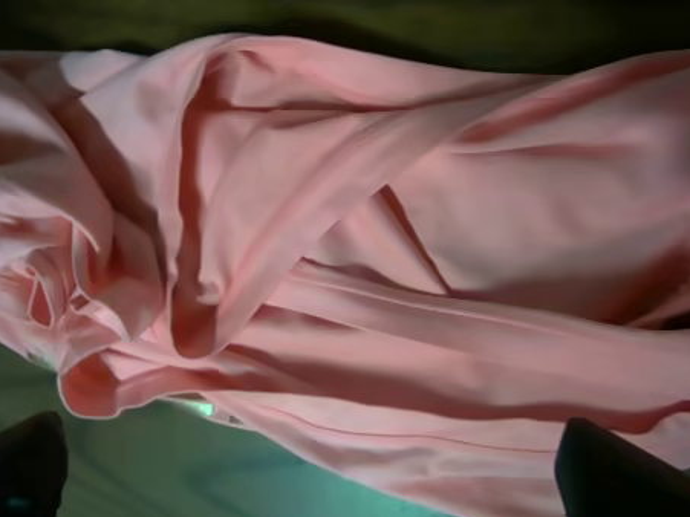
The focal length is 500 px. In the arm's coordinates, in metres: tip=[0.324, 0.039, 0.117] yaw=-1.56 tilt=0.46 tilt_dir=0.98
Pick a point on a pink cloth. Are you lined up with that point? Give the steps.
Pink cloth: at (375, 245)
Where the gripper would land: (420, 315)
Error right in the image ≈ -0.020 m
Error up in the image ≈ 0.026 m
Image right, in the arm's axes = (cos(yaw), sin(yaw)) = (cos(-1.56), sin(-1.56)) = (0.011, -1.000)
Image up, in the arm's axes = (-sin(yaw), cos(yaw)) = (1.000, 0.011)
Move = error right × image right + error up × image up = -0.020 × (0.011, -1.000) + 0.026 × (1.000, 0.011) = (0.026, 0.020) m
Goal = tip + move = (0.324, 0.039) + (0.026, 0.020) = (0.350, 0.059) m
Length of the move = √(0.026² + 0.020²) = 0.033 m
Lined up (within 0.02 m)? 0.033 ≥ 0.02, so no
